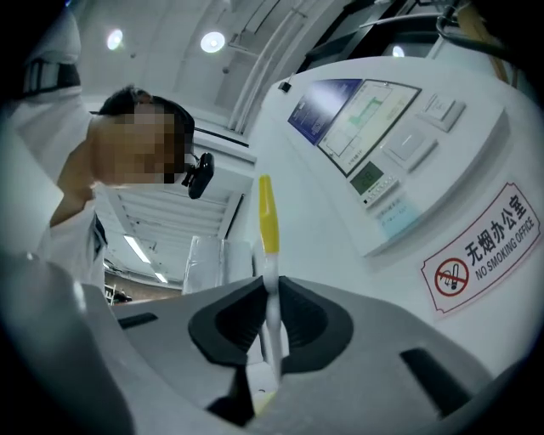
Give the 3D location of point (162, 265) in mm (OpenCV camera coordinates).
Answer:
(-3389, 1530, 3029)

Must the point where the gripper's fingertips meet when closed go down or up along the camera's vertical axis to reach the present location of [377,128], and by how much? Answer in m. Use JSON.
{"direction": "up", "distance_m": 0.259}

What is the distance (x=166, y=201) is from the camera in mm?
1532

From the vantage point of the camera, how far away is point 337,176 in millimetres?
325

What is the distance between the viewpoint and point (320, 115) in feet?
1.412

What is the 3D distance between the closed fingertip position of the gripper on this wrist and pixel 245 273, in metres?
0.650

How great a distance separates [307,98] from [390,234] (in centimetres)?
77.0

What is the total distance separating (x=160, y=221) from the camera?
5.810ft

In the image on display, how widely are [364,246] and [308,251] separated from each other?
0.695ft

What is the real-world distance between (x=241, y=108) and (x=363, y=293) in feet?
11.736

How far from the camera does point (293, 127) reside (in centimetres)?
63.1

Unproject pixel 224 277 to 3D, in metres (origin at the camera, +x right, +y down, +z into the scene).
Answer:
(-0.260, 0.326, 0.611)

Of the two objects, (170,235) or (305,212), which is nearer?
(305,212)

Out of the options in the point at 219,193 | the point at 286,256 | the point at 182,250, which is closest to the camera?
the point at 286,256

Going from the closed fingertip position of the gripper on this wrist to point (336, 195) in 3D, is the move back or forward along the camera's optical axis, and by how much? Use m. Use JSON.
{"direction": "forward", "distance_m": 0.211}

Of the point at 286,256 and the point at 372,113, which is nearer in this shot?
the point at 372,113

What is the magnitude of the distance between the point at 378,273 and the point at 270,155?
1.024 m

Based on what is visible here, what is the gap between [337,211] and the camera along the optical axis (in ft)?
1.164

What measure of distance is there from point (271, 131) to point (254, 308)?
1.381 metres

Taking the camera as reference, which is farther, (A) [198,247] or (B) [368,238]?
(A) [198,247]

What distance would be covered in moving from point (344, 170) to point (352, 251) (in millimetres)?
211

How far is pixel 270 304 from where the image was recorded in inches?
3.56

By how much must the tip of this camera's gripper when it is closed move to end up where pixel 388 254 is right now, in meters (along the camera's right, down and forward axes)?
(0.246, 0.030, 0.106)

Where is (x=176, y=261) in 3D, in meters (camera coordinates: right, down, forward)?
(-2.699, 1.270, 2.926)

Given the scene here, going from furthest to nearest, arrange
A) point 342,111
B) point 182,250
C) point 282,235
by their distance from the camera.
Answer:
point 182,250, point 282,235, point 342,111

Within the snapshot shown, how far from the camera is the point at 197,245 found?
653mm

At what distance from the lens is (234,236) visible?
1526 mm
